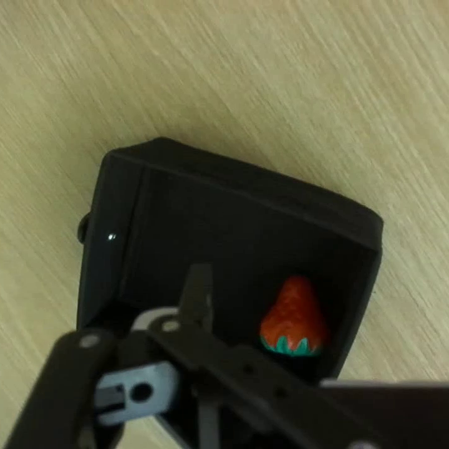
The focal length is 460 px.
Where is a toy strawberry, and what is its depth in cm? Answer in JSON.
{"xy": [294, 316], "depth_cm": 30.2}
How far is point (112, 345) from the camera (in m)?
0.107
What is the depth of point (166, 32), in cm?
30.1
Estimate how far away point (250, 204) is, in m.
0.315
